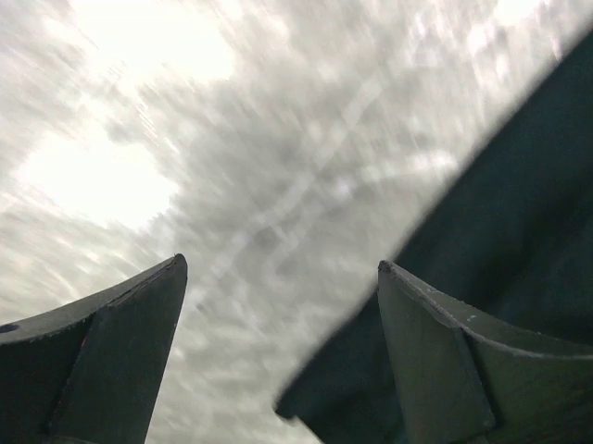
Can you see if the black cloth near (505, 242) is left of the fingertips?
No.

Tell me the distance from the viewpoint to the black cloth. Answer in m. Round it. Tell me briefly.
0.30 metres, roughly.

